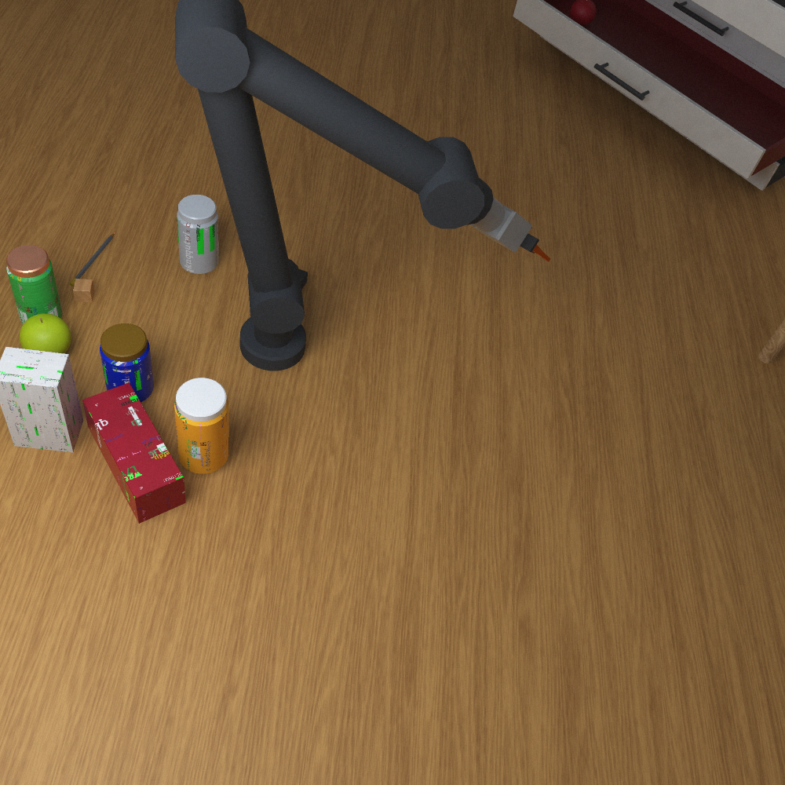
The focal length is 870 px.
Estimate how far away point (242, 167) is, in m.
1.145
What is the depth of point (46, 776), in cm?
103.4
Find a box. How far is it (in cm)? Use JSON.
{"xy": [134, 452], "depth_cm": 124.0}
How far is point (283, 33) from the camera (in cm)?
209.6
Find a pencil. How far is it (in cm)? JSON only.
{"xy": [92, 259], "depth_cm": 154.3}
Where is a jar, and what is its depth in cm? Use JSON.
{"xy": [202, 425], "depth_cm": 121.4}
